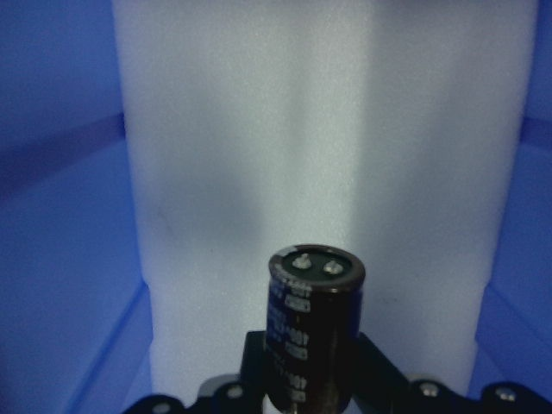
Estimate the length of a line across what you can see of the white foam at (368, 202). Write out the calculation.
Real size ≈ 19.5 cm
Opposite edges: (136, 202), (503, 202)
Apparent size = 503 − 136 = 367 px
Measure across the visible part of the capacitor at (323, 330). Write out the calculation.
Real size ≈ 2.9 cm
Opposite edges: (266, 327), (358, 332)
Apparent size = √((358 − 266)² + (332 − 327)²) = 92 px
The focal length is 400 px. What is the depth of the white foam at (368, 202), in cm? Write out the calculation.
Distance from the camera = focal length × real size / apparent size = 400 × 19.5 / 367 = 21.3 cm
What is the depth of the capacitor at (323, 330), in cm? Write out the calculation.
Distance from the camera = focal length × real size / apparent size = 400 × 2.9 / 92 = 12.6 cm
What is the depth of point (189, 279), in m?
0.225
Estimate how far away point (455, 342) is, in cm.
24.2
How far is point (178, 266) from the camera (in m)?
0.223
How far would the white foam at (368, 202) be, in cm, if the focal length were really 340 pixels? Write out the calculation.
Distance from the camera = focal length × real size / apparent size = 340 × 19.5 / 367 = 18.1 cm
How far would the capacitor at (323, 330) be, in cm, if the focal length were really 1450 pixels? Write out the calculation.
Distance from the camera = focal length × real size / apparent size = 1450 × 2.9 / 92 = 45.7 cm
